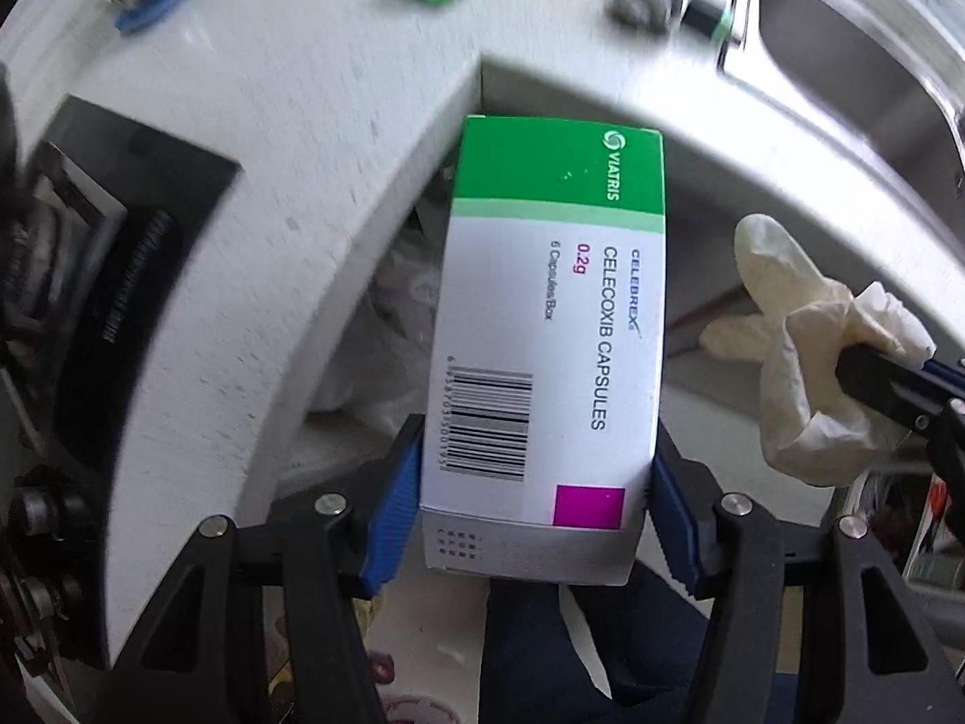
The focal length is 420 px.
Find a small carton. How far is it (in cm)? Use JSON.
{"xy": [544, 385], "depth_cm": 8.4}
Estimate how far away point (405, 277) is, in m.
0.63
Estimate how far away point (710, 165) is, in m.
0.24
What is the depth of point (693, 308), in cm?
49.8
